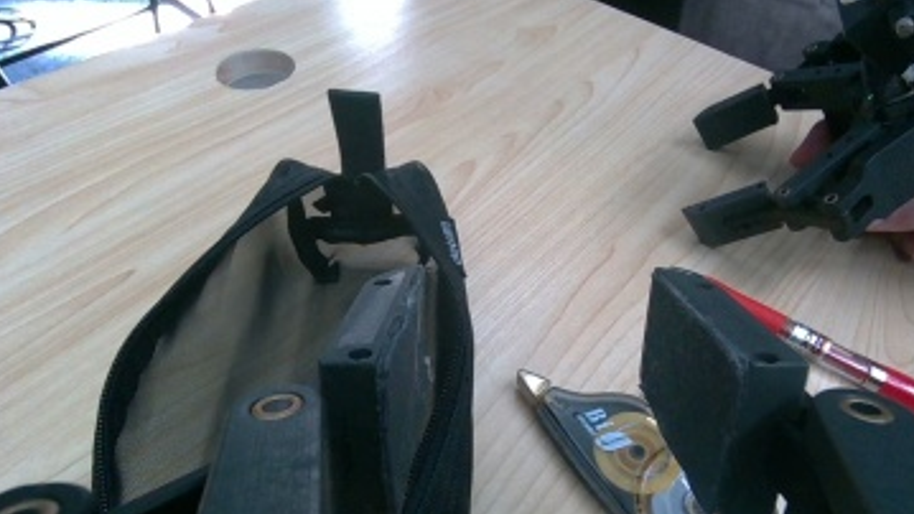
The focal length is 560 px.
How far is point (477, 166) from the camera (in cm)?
30.8
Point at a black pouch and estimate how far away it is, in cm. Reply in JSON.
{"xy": [278, 316], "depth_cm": 24.0}
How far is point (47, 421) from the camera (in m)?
0.20
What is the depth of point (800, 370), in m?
0.07
